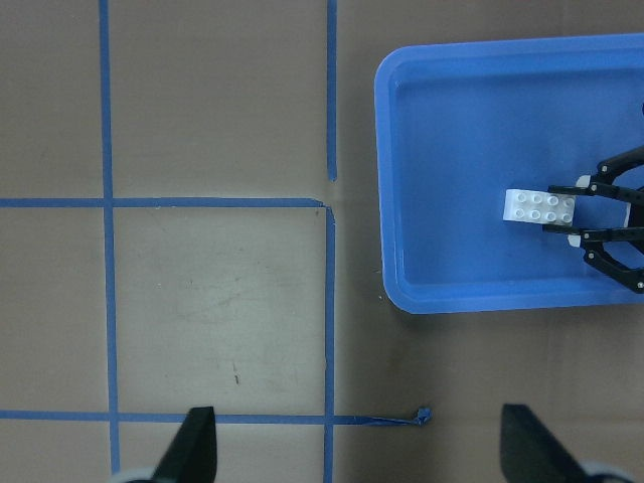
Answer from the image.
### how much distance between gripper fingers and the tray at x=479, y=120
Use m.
About 0.405 m.

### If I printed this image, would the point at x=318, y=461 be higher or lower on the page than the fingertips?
The point at x=318, y=461 is lower in the image.

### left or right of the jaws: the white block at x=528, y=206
Right, that's it.

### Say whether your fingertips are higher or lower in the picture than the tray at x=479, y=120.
The fingertips are lower in the picture.

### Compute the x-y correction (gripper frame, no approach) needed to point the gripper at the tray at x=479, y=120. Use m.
Move 0.150 m right and 0.151 m up.

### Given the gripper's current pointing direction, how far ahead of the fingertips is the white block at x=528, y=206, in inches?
Around 12.7 in forward.

